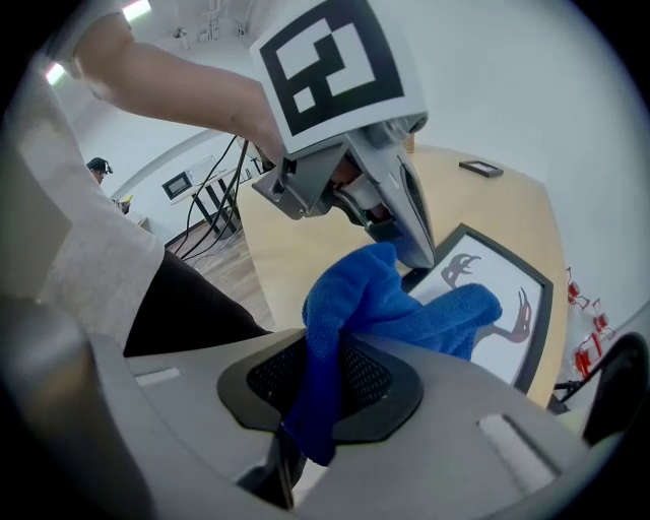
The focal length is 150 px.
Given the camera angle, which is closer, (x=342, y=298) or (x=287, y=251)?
(x=342, y=298)

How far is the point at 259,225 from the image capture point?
294mm

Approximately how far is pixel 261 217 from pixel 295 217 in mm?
210

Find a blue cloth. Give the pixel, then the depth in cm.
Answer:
[391,306], 10.8 cm

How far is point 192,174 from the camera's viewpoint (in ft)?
5.009

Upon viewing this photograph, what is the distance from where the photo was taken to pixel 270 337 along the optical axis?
9.0cm

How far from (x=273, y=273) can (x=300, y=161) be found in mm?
149

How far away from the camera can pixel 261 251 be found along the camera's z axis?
23.2 cm

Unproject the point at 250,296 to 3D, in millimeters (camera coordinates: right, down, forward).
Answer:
(-610, 326, 1157)

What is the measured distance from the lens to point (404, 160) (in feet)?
0.351

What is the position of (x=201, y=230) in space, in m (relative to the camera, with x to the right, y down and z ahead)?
(-2.196, -0.462, 2.279)

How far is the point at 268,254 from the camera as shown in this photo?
0.729 feet

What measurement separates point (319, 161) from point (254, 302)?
4.091ft

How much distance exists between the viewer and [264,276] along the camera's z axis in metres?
0.191

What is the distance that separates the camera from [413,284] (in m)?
0.133

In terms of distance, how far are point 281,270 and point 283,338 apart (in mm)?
111

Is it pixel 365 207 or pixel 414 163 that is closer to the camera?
pixel 365 207

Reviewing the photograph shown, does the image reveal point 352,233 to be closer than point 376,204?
No
